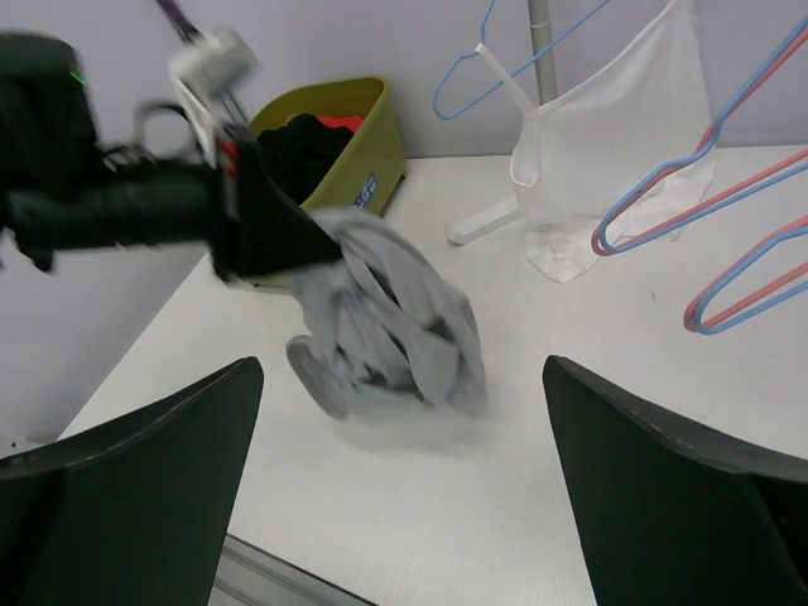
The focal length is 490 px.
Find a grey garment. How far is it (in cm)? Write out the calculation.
Pixel: (394, 341)
Edge pixels: (304, 314), (471, 308)
Size in the image = √((471 - 304)² + (314 - 308)²) = 167 px
Physical size ≈ 15.3 cm
Distance from the camera = focal length × physical size / size in the image = 490 × 15.3 / 167 = 44.9 cm
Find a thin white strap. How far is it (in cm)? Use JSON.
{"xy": [523, 101], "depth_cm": 51.5}
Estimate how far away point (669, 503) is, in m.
0.08
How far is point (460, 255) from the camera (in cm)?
74.0
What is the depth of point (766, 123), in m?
0.68
